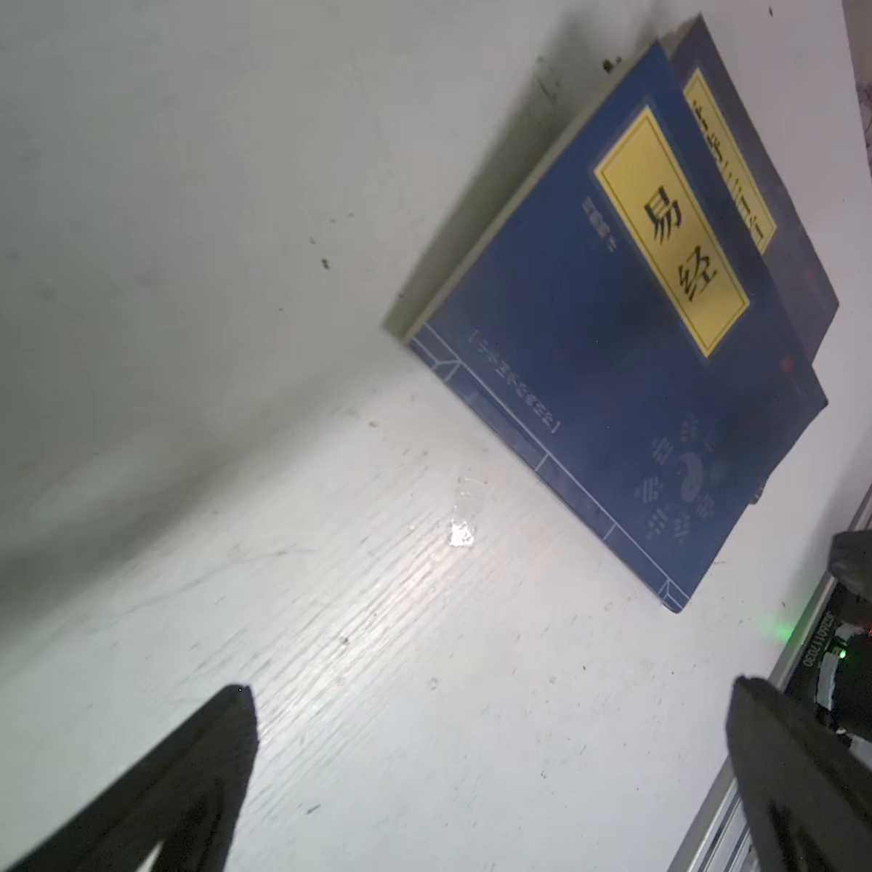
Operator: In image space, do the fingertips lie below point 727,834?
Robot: No
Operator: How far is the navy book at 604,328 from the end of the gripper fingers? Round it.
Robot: Approximately 5in
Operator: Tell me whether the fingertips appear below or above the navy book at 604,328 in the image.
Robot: Below
